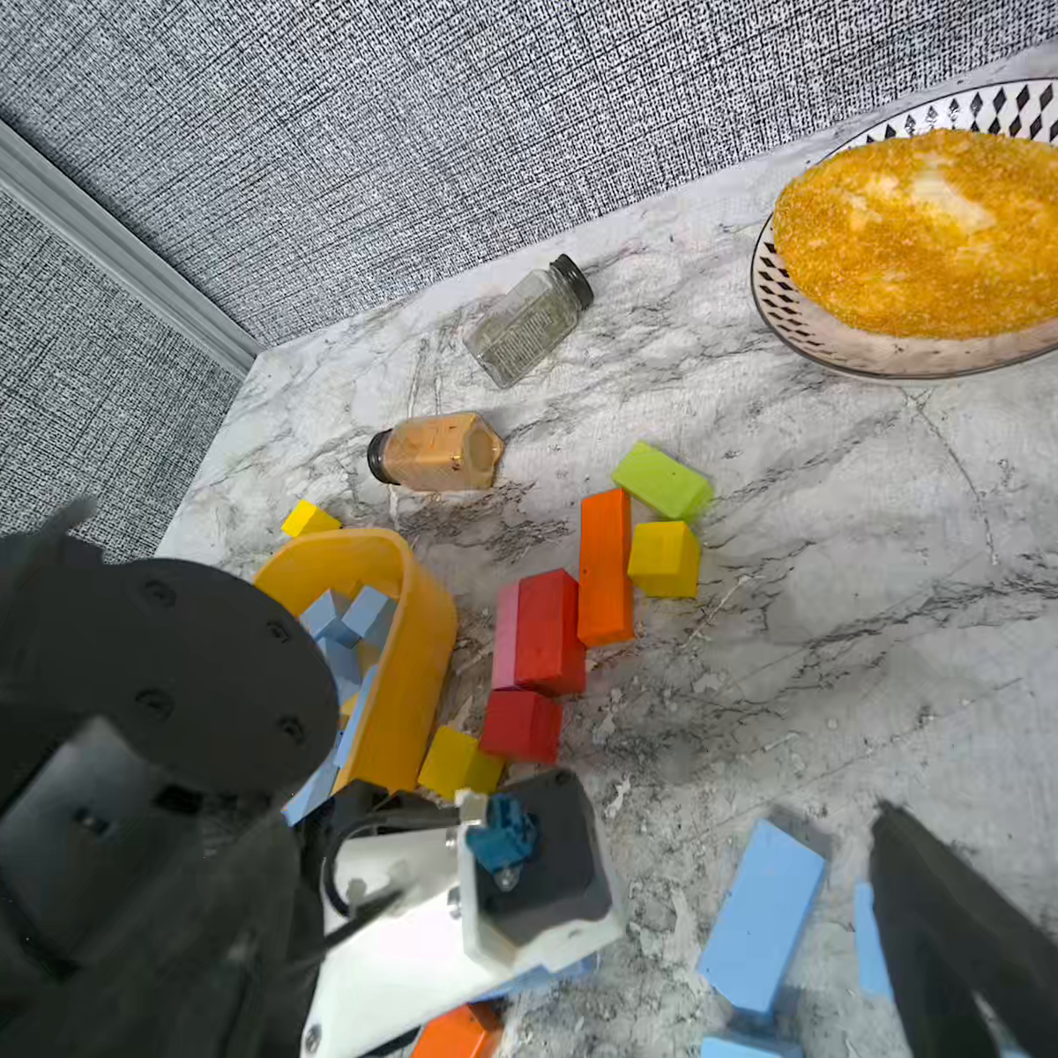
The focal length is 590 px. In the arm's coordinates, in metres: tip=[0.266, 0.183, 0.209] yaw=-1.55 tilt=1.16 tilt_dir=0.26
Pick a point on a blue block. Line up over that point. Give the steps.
Blue block: at (778, 879)
Going straight down, the gripper lands at: (819, 932)
Error right in the image ≈ -0.010 m
Error up in the image ≈ 0.016 m
Image right, in the arm's axes = (cos(yaw), sin(yaw)) = (cos(-1.55), sin(-1.55)) = (0.021, -1.000)
Image up, in the arm's axes = (-sin(yaw), cos(yaw)) = (1.000, 0.021)
Move = error right × image right + error up × image up = -0.010 × (0.021, -1.000) + 0.016 × (1.000, 0.021) = (0.016, 0.010) m
New position = tip + move = (0.266, 0.183) + (0.016, 0.010) = (0.282, 0.193) m
Length of the move = √(0.016² + 0.010²) = 0.019 m
Lined up before moving (within 0.02 m)? 0.019 < 0.02, so yes
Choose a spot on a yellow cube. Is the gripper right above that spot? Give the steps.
Yellow cube: at (666, 545)
Going straight down, the gripper lands at: (819, 932)
Error right in the image ≈ -0.038 m
Error up in the image ≈ 0.163 m
Image right, in the arm's axes = (cos(yaw), sin(yaw)) = (cos(-1.55), sin(-1.55)) = (0.021, -1.000)
Image up, in the arm's axes = (-sin(yaw), cos(yaw)) = (1.000, 0.021)
Move = error right × image right + error up × image up = -0.038 × (0.021, -1.000) + 0.163 × (1.000, 0.021) = (0.162, 0.041) m
New position = tip + move = (0.266, 0.183) + (0.162, 0.041) = (0.428, 0.224) m
Length of the move = √(0.162² + 0.041²) = 0.167 m
Lined up (within 0.02 m)? 0.167 ≥ 0.02, so no
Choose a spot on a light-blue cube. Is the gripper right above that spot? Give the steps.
Light-blue cube: at (372, 607)
Going straight down, the gripper lands at: (819, 932)
Error right in the image ≈ -0.249 m
Error up in the image ≈ 0.175 m
Image right, in the arm's axes = (cos(yaw), sin(yaw)) = (cos(-1.55), sin(-1.55)) = (0.021, -1.000)
Image up, in the arm's axes = (-sin(yaw), cos(yaw)) = (1.000, 0.021)
Move = error right × image right + error up × image up = -0.249 × (0.021, -1.000) + 0.175 × (1.000, 0.021) = (0.170, 0.253) m
New position = tip + move = (0.266, 0.183) + (0.170, 0.253) = (0.436, 0.436) m
Length of the move = √(0.170² + 0.253²) = 0.305 m
Lined up (within 0.02 m)? 0.305 ≥ 0.02, so no
